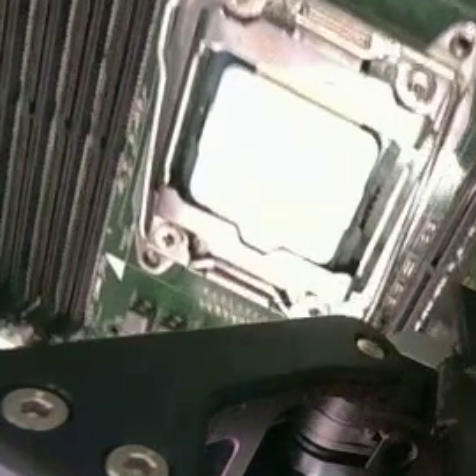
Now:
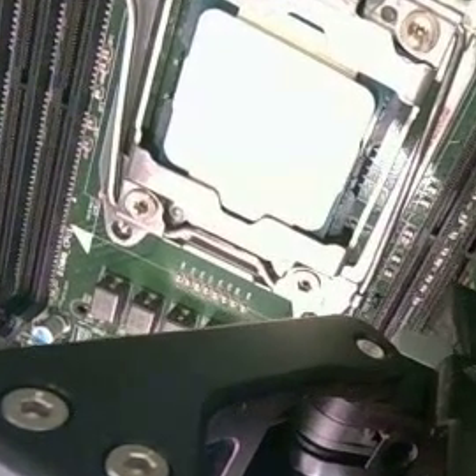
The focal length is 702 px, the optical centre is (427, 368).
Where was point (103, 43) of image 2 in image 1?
[137, 95]
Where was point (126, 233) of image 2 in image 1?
[154, 262]
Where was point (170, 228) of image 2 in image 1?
[194, 258]
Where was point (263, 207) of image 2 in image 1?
[278, 240]
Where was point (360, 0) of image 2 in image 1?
[364, 61]
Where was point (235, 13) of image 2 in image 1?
[253, 70]
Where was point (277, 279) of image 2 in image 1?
[290, 305]
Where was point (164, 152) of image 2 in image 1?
[190, 191]
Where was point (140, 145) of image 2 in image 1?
[168, 185]
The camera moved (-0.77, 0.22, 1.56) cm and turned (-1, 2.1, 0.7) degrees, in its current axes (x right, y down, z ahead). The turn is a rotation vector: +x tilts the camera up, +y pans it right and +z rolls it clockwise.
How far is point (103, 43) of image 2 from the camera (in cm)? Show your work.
Match in image 1: (137, 95)
Lens distortion: too large to triangulate
Depth by eye ≈ 16.3 cm
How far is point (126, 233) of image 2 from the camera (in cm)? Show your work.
Match in image 1: (154, 262)
Lens distortion: small
Corrected for the turn = (154, 262) rotated by (1, -2.1, -0.7) degrees = (122, 251)
Parallax in y = 251 - 233 = 18 px
Pixels from centre = 251 - 368 = -117 px
Depth = (focal length × move down - pixels from centre × move ahead) / parallax = (702 × 0.22 - (-117) × 1.56) / 18 = (154.44 - (-182.52)) / 18 = 336.96 / 18 = 18.7 cm
